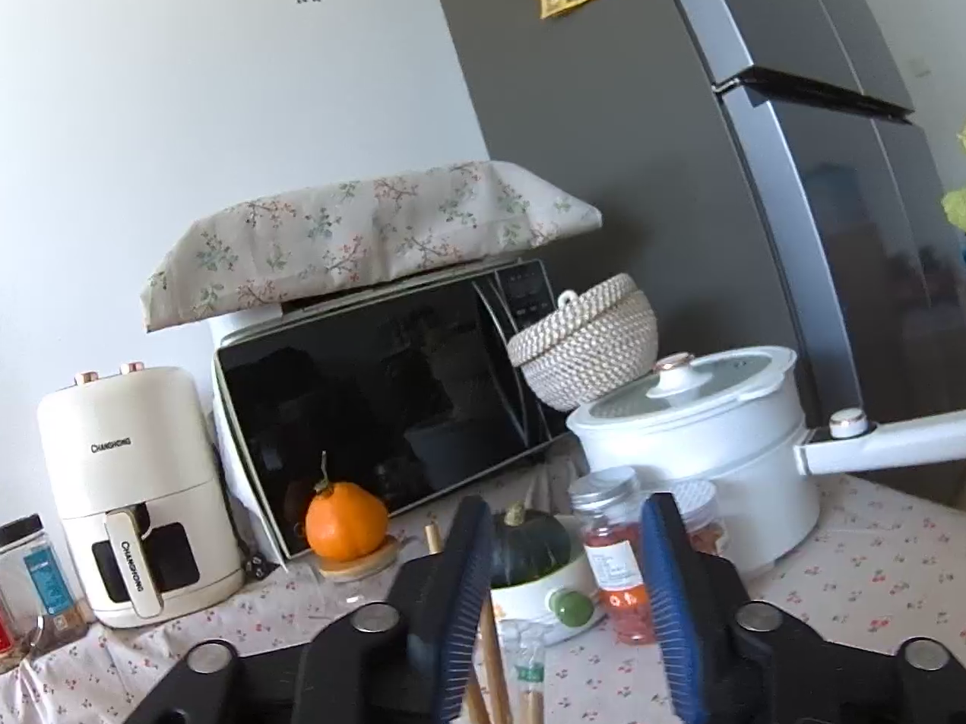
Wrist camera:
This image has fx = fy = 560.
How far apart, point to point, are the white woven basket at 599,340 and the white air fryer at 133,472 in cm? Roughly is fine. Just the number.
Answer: 55
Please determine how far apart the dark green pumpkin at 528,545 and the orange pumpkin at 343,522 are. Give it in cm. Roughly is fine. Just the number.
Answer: 17
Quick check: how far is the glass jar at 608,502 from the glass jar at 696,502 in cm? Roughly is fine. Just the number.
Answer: 7
